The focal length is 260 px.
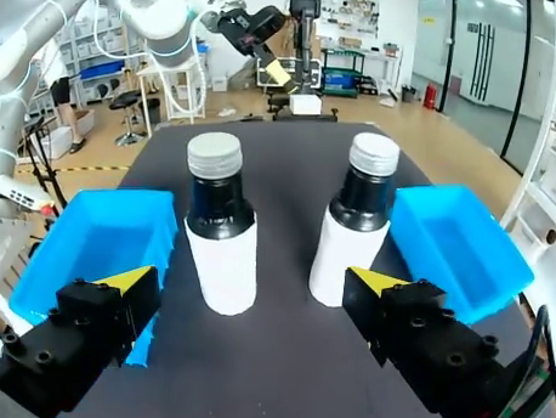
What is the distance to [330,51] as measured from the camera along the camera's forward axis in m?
3.369

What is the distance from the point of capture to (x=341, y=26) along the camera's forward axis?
138.29 inches

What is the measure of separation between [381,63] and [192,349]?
505.8 cm

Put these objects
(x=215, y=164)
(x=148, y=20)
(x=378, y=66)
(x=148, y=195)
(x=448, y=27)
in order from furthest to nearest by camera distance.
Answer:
(x=378, y=66) > (x=448, y=27) > (x=148, y=20) > (x=148, y=195) > (x=215, y=164)

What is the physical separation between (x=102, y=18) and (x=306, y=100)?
3.599 m

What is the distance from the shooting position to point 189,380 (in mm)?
210

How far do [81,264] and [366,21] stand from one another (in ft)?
16.396

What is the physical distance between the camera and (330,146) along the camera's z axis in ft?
2.011

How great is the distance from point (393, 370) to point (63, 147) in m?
2.979

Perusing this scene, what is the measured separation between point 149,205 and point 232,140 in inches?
8.48

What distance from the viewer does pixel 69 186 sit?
5.222 feet

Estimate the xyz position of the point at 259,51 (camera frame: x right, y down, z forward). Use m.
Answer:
(-0.027, -0.249, 0.353)

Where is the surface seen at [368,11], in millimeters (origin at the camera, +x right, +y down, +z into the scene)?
(1685, -3414, 3339)

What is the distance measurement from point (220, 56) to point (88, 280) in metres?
4.192

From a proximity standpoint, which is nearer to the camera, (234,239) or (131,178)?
(234,239)

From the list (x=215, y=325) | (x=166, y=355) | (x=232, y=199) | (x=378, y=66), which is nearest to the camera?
(x=232, y=199)

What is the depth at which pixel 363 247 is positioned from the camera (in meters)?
0.223

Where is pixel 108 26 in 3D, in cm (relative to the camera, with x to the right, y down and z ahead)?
(-265.2, -280.7, 259.2)

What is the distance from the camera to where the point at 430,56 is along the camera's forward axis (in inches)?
136.52

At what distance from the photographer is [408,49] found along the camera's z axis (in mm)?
3796

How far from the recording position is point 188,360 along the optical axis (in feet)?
0.748

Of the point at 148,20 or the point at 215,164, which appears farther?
the point at 148,20

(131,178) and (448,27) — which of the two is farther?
(448,27)
